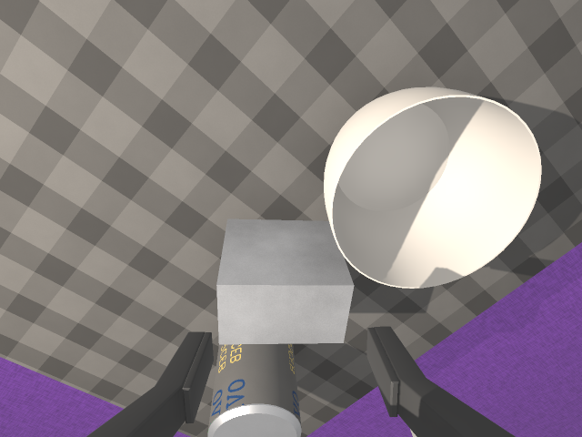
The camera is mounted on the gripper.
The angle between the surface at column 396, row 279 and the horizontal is 90°.
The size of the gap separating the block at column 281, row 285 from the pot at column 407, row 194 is 8 millimeters.
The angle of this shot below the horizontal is 61°.
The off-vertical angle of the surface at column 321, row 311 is 90°.
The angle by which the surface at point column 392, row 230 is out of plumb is 20°.
